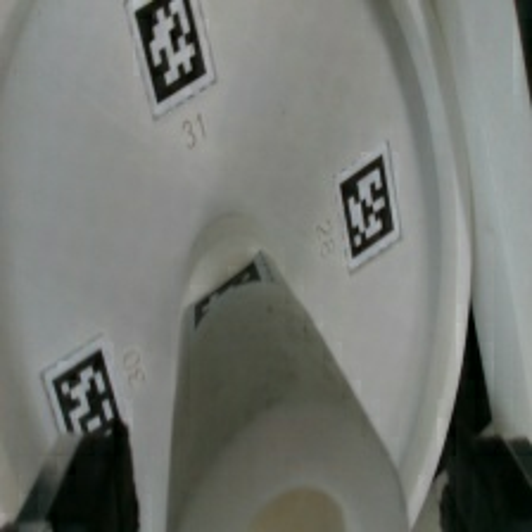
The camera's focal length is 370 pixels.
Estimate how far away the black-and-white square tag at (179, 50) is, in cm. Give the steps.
True span ~ 2.5 cm
Endpoints: (140, 59), (208, 45)
Apparent span = sqrt((208 - 140)**2 + (59 - 45)**2) = 69 px
Distance from the camera = focal length * true span / apparent span = 370 * 2.5 / 69 = 13.4 cm
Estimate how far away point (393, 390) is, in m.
0.177
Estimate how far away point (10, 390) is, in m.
0.144
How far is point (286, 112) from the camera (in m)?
0.152
